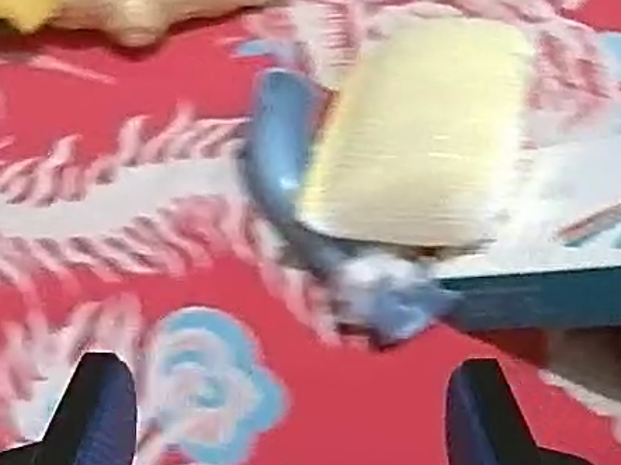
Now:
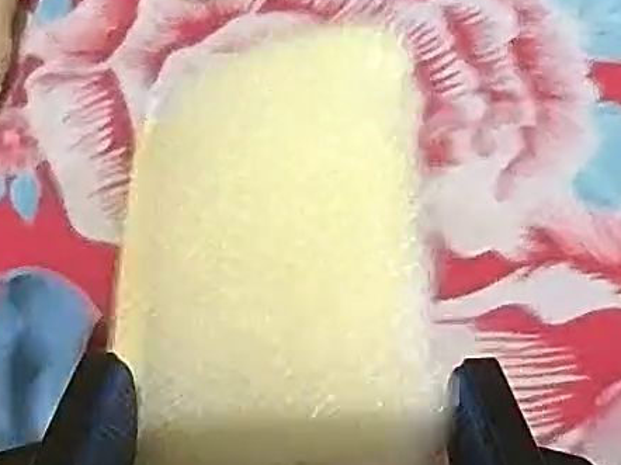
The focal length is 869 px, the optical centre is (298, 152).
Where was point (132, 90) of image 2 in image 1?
[357, 18]
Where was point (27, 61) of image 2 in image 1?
out of view
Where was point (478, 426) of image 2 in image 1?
on the gripper
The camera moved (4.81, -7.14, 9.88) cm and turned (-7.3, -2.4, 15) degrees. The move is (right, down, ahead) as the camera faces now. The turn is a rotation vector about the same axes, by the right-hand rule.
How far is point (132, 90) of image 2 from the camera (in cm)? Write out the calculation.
In image 1: (357, 18)
Lens distortion: small
With the camera's turn undone = (357, 18) rotated by (7.3, 2.4, -15) degrees = (343, -114)
Parallax in x = 343 - 132 = 211 px
Pixels from centre = 343 - 298 = 45 px
Depth = (focal length * move right - pixels from centre * move ahead) / parallax = (869 * 4.81 - 45 * 9.88) / 211 = (4179.89 - 444.6) / 211 = 3735.29 / 211 = 17.7 cm
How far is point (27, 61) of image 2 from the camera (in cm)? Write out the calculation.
In image 1: out of view, so can't triangulate
Estimated depth ~ 18.3 cm
